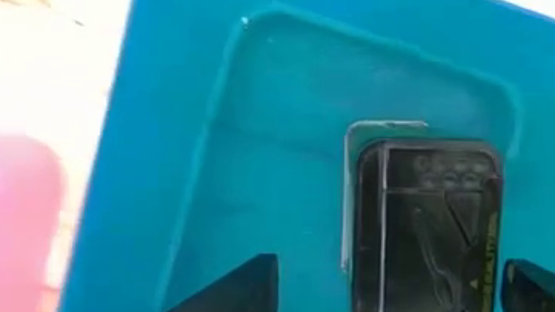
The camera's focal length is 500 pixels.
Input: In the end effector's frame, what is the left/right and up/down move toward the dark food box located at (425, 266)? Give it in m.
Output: right by 0.006 meters / up by 0.004 meters
